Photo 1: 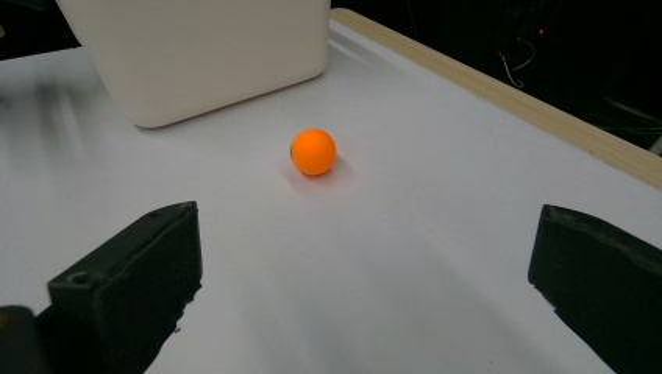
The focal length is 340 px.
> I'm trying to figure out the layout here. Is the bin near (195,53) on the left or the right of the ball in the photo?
left
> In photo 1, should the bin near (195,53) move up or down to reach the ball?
down
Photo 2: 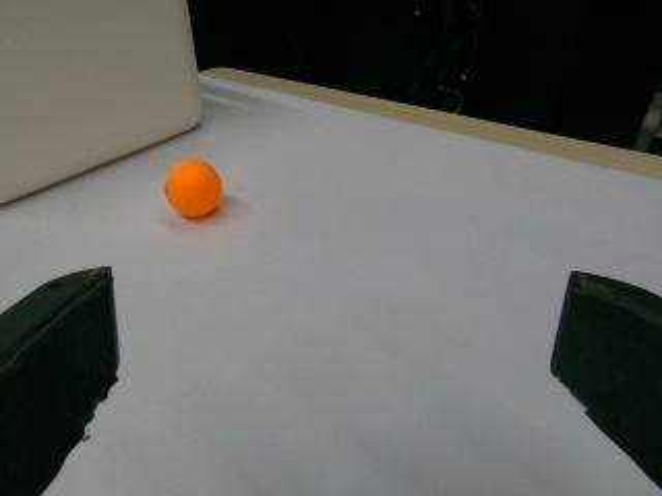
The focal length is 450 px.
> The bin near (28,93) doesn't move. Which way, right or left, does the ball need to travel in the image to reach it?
left
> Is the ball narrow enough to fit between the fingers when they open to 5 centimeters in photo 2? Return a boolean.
true
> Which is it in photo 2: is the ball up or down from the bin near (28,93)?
down
